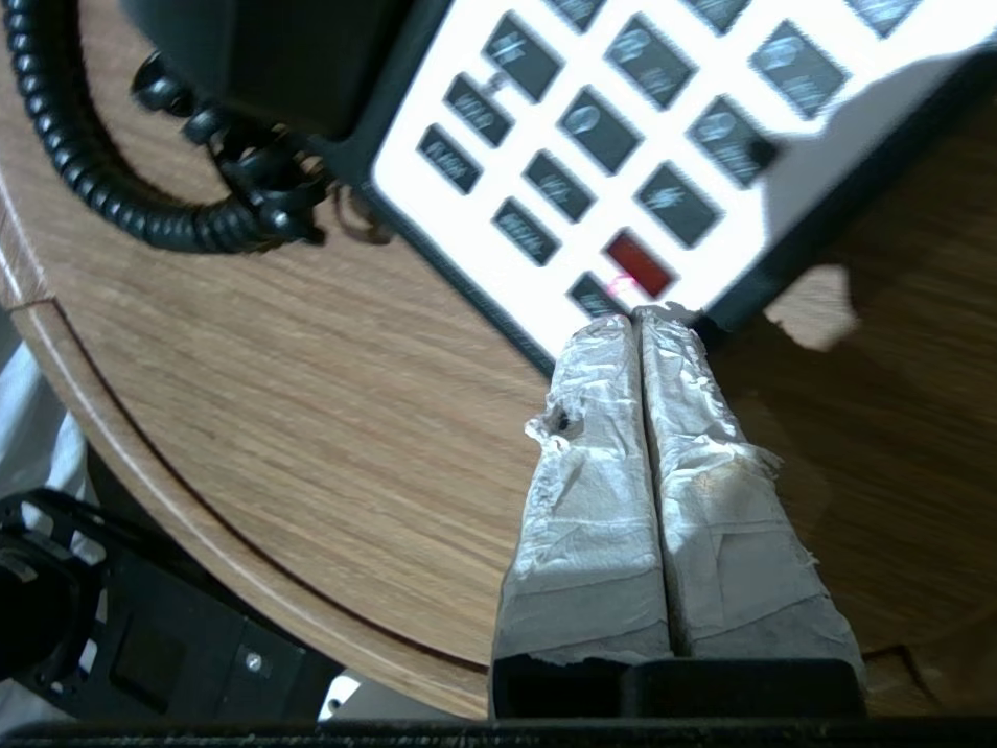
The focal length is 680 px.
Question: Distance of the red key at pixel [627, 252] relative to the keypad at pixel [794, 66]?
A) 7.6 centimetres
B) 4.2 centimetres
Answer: B

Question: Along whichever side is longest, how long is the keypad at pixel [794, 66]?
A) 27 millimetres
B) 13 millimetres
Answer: B

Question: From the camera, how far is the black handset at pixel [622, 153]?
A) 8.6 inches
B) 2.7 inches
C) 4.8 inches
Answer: C

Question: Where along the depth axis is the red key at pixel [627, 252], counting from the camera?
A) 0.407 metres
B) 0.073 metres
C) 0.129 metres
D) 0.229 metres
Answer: C

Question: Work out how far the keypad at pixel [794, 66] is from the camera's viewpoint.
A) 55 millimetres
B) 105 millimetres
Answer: B

